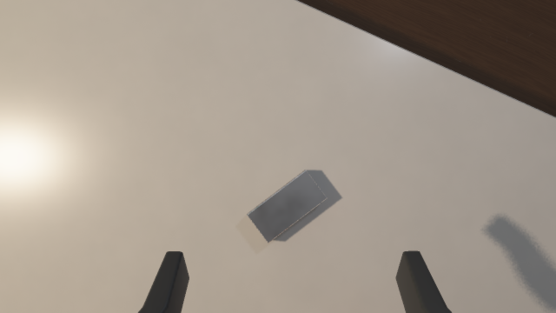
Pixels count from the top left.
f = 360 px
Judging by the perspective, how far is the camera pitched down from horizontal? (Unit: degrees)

about 88 degrees

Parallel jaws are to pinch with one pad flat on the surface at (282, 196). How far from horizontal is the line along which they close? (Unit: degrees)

about 90 degrees

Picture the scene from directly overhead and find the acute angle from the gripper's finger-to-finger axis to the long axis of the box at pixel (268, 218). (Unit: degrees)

about 37 degrees

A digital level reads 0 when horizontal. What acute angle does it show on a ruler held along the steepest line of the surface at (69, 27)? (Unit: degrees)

about 0 degrees

